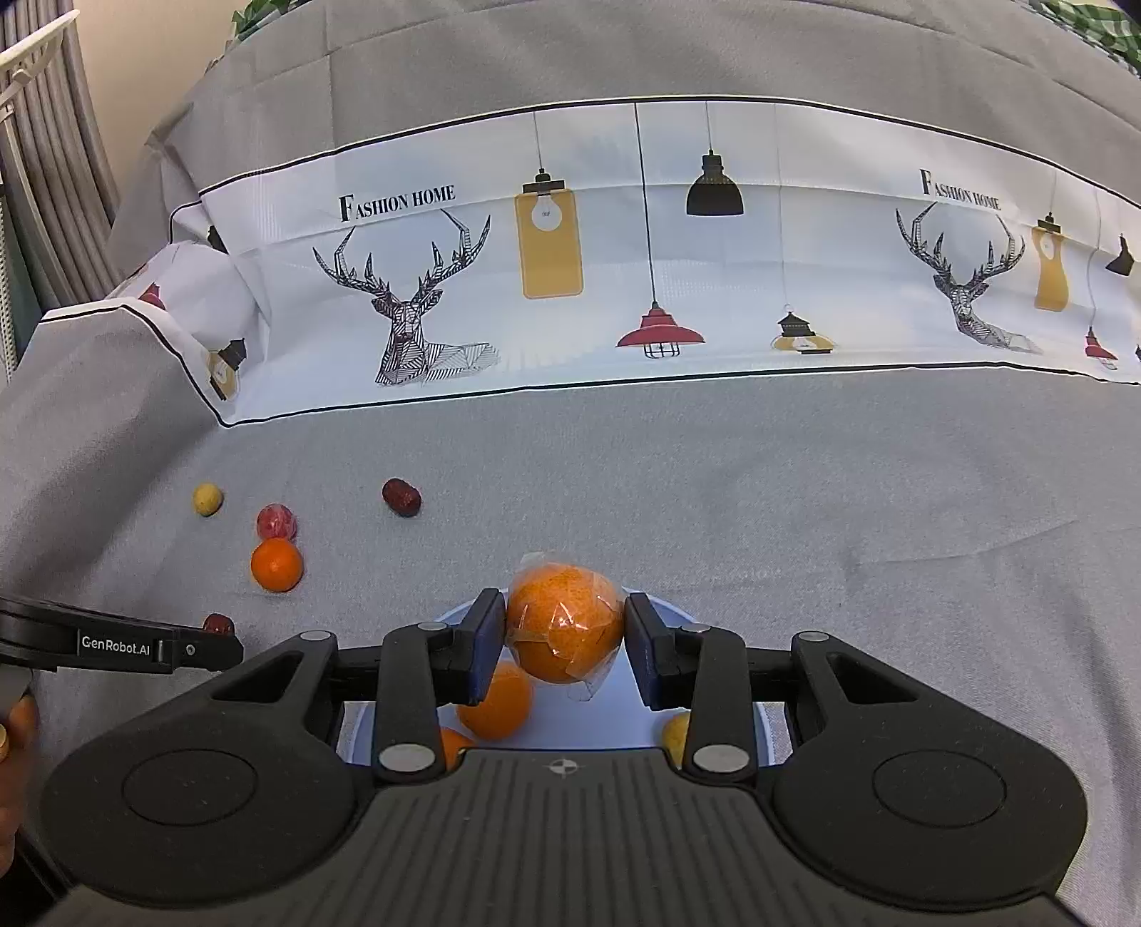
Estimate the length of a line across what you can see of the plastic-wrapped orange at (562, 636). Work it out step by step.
True size ~ 3.3 cm
Edges: (554, 684), (575, 565)
Size in the image = sqrt((575 - 554)**2 + (684 - 565)**2) = 121 px
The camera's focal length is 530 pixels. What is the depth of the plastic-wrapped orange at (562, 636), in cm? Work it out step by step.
Depth = focal length * true size / size in the image = 530 * 3.3 / 121 = 14.5 cm
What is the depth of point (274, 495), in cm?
38.9
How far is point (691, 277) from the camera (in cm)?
48.6
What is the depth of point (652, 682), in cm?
9.5
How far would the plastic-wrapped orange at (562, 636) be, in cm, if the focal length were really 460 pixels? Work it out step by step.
Depth = focal length * true size / size in the image = 460 * 3.3 / 121 = 12.5 cm
